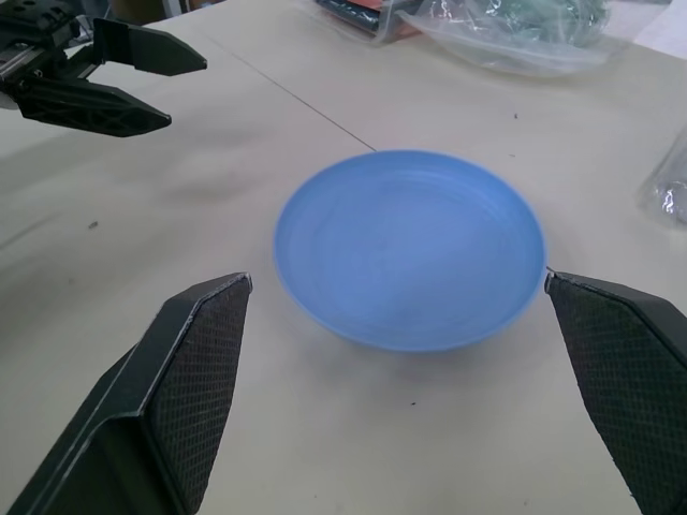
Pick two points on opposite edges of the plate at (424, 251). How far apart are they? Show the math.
Physical span ≈ 19.3 cm
Edges: (275, 251), (544, 251)
Apparent span = 544 − 275 = 269 px
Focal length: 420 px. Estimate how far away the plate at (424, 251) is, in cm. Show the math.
Distance = focal length × physical span ÷ apparent span = 420 × 19.3 ÷ 269 = 30.1 cm
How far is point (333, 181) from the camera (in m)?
0.365
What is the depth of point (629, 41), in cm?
54.2
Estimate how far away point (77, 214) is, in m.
0.376
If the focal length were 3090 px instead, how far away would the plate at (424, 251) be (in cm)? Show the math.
Distance = focal length × physical span ÷ apparent span = 3090 × 19.3 ÷ 269 = 221.7 cm
